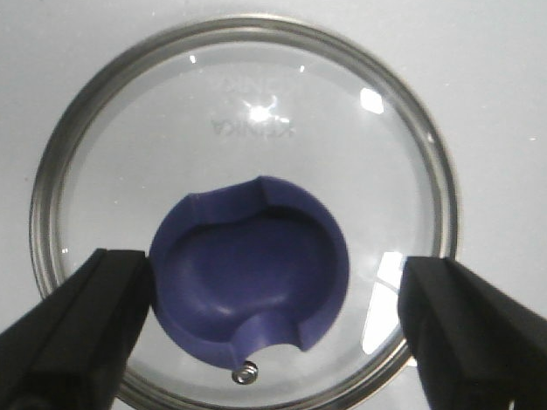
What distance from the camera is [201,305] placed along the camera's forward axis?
13.3 cm

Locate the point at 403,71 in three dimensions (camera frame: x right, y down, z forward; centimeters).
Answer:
(5.3, -5.4, 17.3)

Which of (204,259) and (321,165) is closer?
(204,259)

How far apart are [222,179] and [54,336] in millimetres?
107

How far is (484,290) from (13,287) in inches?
7.01

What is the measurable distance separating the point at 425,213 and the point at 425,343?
0.100m

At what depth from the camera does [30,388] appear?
0.071m

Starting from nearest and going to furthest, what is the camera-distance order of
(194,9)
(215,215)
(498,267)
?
(215,215) → (194,9) → (498,267)

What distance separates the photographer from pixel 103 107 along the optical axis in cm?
17.1

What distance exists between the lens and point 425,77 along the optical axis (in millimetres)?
174

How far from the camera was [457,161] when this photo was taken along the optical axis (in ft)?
0.594

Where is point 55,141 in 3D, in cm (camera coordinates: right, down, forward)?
(-8.5, -2.5, 16.9)

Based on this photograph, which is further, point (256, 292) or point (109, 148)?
point (109, 148)

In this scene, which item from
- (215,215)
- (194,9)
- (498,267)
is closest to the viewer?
(215,215)

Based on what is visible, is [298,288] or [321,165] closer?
[298,288]

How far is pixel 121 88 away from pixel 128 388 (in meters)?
0.126

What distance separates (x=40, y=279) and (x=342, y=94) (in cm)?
14.3

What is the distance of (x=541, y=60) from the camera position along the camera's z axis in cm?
17.5

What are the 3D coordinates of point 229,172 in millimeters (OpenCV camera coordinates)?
(-18, -14, 178)

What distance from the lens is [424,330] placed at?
3.73 inches

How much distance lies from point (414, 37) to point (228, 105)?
79 mm

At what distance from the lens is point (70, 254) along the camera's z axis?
0.182 meters

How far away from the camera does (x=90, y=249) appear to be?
0.597 ft
